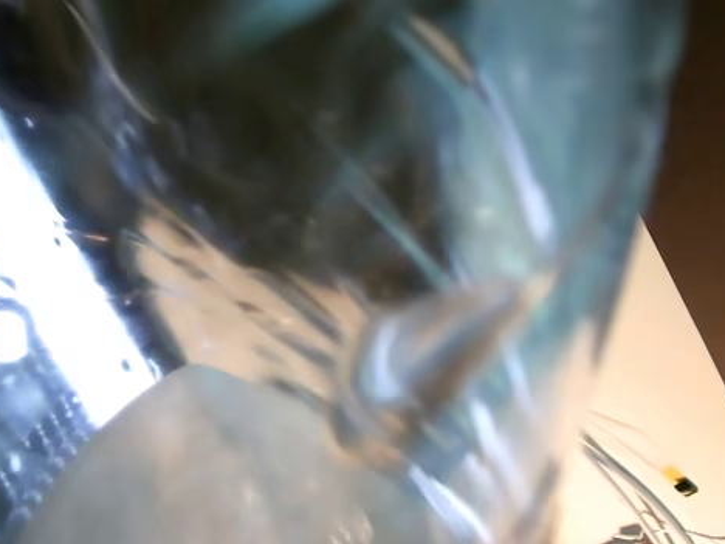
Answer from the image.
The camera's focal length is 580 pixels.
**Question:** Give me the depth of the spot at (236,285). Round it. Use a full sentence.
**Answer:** From the viewpoint of this photo, the spot at (236,285) is 23 centimeters away.

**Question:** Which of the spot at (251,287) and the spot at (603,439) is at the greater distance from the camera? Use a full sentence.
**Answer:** Of the spot at (251,287) and the spot at (603,439), the more distant from the viewpoint is the spot at (603,439).

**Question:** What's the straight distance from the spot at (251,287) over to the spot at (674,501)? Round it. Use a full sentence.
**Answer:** The actual distance between the spot at (251,287) and the spot at (674,501) is close to 21 centimeters.

